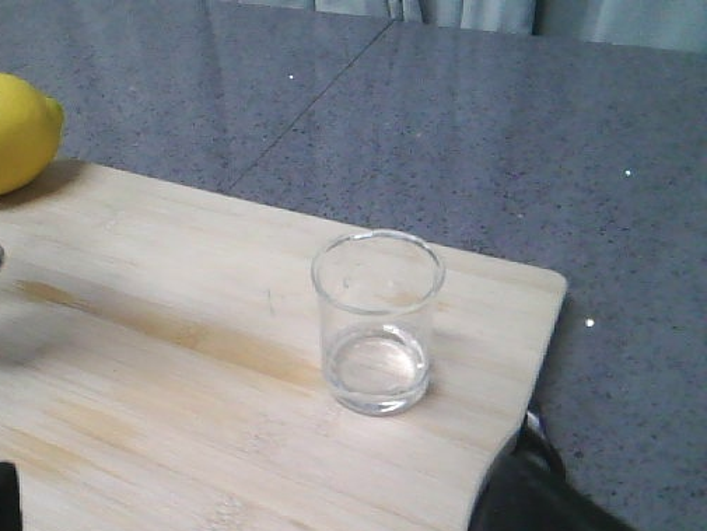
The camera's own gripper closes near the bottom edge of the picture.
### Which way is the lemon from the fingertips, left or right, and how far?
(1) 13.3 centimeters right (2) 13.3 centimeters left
2

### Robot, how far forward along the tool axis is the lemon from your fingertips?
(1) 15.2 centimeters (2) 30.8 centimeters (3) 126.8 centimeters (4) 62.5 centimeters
2

